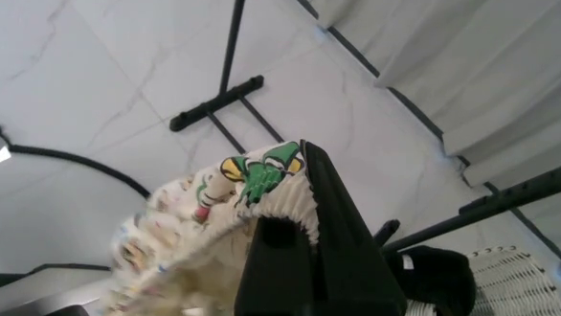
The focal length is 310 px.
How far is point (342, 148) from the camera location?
3.925ft

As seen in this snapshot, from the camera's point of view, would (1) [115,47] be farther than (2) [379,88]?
No

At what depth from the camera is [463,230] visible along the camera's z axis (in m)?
1.190

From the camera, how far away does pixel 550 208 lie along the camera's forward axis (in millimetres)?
1182

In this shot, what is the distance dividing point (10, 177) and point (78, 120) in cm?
24.0

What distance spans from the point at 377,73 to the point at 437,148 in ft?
1.391

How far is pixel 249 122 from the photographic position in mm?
1128

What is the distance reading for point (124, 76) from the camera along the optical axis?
1066mm

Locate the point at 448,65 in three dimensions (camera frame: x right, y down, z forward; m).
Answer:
(0.660, -0.363, 1.224)

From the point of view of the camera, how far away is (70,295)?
1.732 ft

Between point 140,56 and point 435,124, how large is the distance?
1227mm

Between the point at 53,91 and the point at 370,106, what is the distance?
1.165 metres

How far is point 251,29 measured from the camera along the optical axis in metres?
1.351

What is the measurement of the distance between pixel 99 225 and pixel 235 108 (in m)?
0.581

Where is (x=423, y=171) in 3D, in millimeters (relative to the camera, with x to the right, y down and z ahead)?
(578, 56, 1260)

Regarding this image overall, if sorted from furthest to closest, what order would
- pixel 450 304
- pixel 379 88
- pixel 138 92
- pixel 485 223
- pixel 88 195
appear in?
pixel 379 88
pixel 485 223
pixel 138 92
pixel 88 195
pixel 450 304

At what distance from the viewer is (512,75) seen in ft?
3.579

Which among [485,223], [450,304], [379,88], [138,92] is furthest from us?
[379,88]

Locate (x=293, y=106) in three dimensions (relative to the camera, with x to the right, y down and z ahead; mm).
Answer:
(50, -202, 1225)

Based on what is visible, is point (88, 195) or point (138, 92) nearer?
point (88, 195)

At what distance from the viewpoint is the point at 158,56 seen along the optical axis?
114.6cm

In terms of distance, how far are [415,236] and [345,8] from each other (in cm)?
105.8

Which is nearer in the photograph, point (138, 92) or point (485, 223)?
point (138, 92)
